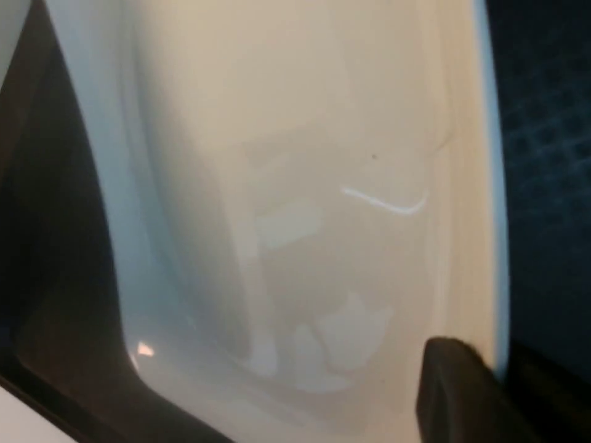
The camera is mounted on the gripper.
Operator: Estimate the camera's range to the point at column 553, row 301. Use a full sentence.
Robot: The point at column 553, row 301 appears at a camera distance of 0.225 m.
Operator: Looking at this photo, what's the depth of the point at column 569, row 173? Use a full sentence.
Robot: The photo places the point at column 569, row 173 at a depth of 0.224 m.
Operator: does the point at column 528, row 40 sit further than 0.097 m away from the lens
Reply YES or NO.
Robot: YES
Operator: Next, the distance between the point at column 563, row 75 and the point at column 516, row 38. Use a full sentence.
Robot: The estimated distance from the point at column 516, row 38 to the point at column 563, row 75 is 0.024 m.
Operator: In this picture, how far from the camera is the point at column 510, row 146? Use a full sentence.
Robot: The point at column 510, row 146 appears at a camera distance of 0.230 m.
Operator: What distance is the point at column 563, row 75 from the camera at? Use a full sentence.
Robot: The distance between the lens and the point at column 563, row 75 is 0.224 m.
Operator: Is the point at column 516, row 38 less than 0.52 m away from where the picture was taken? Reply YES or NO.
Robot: YES
